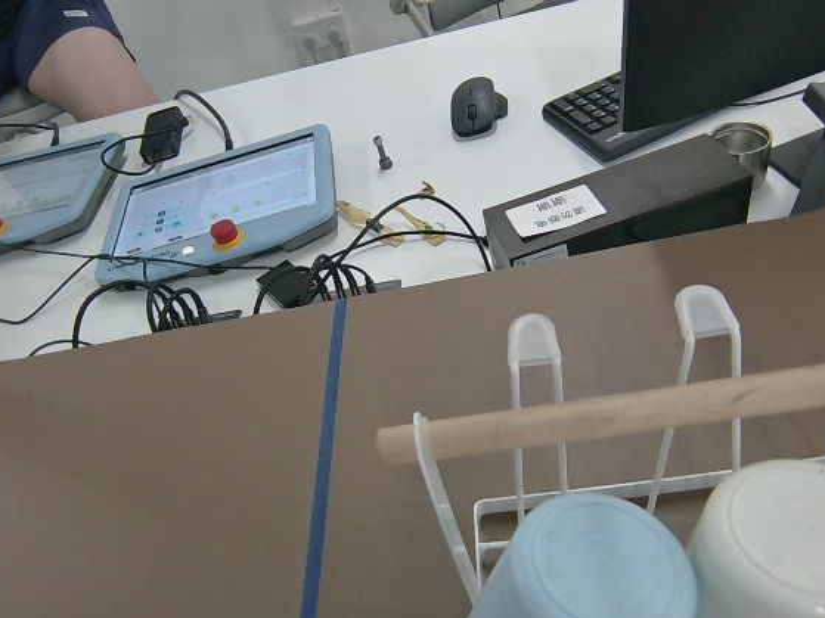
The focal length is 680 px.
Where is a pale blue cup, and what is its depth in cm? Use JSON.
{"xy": [576, 605], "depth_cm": 19.7}
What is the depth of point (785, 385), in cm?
21.5
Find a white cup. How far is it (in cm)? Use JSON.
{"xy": [797, 592], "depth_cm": 18.6}
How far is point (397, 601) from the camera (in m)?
0.38
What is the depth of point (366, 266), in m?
0.74
